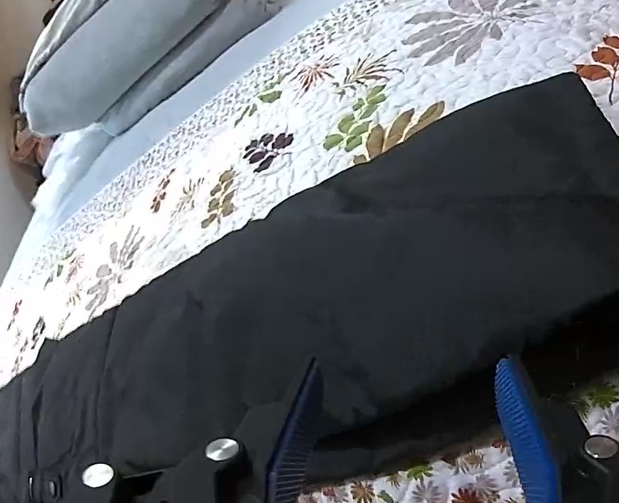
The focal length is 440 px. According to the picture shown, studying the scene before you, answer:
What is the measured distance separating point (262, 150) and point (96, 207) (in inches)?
24.63

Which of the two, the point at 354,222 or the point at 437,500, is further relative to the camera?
the point at 354,222

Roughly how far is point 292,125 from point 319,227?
0.26 m

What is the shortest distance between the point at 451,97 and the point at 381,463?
0.29m

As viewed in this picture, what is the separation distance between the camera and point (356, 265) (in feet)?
0.81

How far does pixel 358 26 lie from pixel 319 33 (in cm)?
10.5

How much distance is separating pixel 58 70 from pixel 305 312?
3.907 ft

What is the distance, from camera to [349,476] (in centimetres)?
21.9

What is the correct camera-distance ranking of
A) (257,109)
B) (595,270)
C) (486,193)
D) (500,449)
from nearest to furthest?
(595,270) < (500,449) < (486,193) < (257,109)

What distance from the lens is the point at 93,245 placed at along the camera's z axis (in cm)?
81.5

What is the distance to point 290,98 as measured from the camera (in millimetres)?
567

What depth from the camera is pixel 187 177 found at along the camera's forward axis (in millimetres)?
653

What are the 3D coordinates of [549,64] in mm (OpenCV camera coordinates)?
(182, -151, 286)

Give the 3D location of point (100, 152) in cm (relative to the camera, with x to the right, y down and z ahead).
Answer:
(-68.9, -30.7, 127.6)

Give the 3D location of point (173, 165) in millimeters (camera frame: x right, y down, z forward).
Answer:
(-248, -150, 750)

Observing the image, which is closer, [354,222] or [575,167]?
[575,167]

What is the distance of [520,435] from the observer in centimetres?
8.4

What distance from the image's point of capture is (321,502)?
0.23 meters

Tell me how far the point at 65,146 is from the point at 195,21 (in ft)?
2.38

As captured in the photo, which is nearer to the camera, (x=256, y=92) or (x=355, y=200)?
(x=355, y=200)

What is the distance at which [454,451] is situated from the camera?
19.7cm

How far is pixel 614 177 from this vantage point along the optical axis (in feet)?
0.61

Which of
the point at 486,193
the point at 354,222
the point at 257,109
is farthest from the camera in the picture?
the point at 257,109
